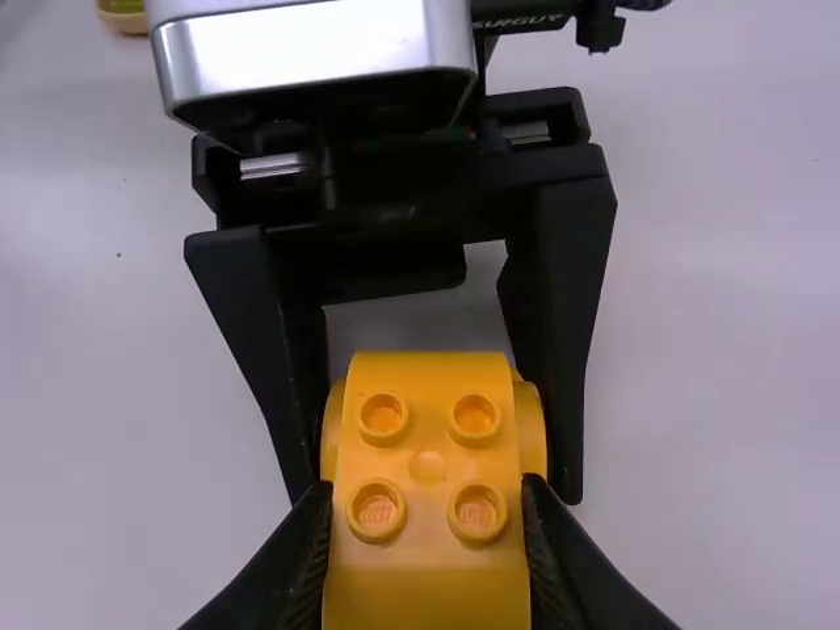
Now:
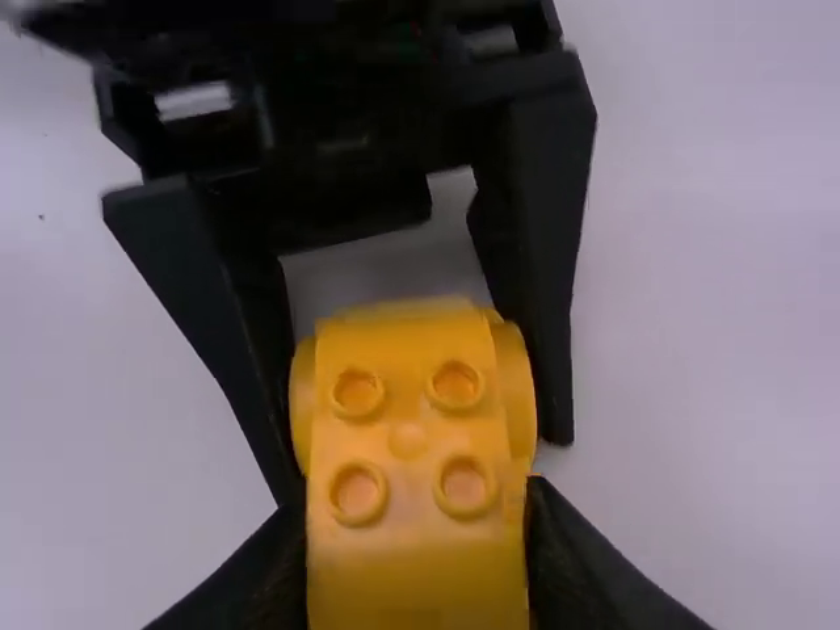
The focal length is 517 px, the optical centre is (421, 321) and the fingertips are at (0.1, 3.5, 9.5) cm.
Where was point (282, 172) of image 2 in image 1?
[337, 230]
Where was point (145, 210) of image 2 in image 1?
[219, 252]
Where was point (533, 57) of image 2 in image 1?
[563, 148]
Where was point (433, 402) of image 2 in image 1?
[453, 432]
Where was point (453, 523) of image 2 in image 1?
[465, 547]
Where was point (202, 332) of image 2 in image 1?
[253, 361]
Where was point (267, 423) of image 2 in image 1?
[298, 447]
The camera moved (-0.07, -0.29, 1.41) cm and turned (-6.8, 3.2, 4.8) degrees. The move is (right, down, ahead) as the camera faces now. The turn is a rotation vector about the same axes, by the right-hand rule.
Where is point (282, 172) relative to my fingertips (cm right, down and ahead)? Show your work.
In image 1: (337, 230)
Lens distortion: small
Without the rotation = (337, 230) rotated by (6.8, -3.2, -4.8) degrees = (294, 173)
Disparity in x = 294 - 282 = 12 px
Pixels from centre = 294 - 421 = -127 px
Depth = (focal length * move right - pixels from centre * move ahead) / disparity = (517 * (-0.07) - (-127) * 1.41) / 12 = (-36.19 - (-179.07)) / 12 = 142.88 / 12 = 11.9 cm
Right of the camera = (x - centre x) * depth / focal length = (282 - 421) * 11.9 / 517 = -3.2 cm
Down from the camera = (y - centre y) * depth / focal length = (172 - 321) * 11.9 / 517 = -3.4 cm
Offset = (right, down, depth) - fingertips = (-3.2, -3.4, 11.9) - (0.1, 3.5, 9.5) = (-3.3, -6.9, 2.4) cm
Would the fingertips close on that exact spot? no
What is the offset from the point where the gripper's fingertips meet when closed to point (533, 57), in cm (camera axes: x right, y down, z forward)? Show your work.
In image 1: (563, 148)
Lens distortion: small, but the parallax is too slight for a reliable depth
Estimated depth ~ 10.5 cm
Right of the camera = (x - centre x) * depth / focal length = (533 - 421) * 10.5 / 517 = 2.3 cm
Down from the camera = (y - centre y) * depth / focal length = (57 - 321) * 10.5 / 517 = -5.4 cm
Offset = (right, down, depth) - fingertips = (2.3, -5.4, 10.5) - (0.1, 3.5, 9.5) = (2.2, -8.9, 1.0) cm
Would the fingertips close on that exact spot? no
